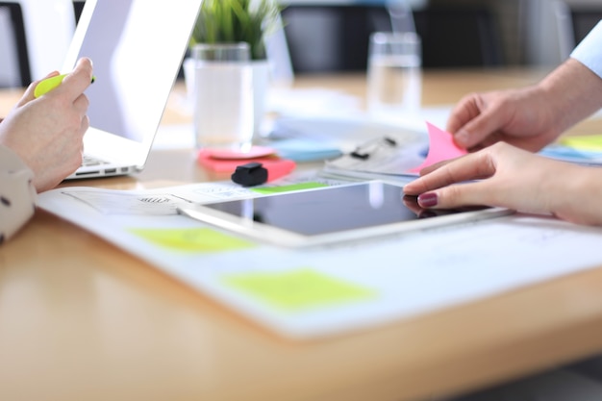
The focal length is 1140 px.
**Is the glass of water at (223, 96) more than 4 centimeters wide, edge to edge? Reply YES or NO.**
YES

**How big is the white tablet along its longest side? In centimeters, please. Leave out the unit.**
25.9

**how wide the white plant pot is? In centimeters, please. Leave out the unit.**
10.6

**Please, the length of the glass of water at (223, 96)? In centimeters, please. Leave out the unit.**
12.0

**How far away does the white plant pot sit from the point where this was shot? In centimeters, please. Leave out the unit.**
138.4

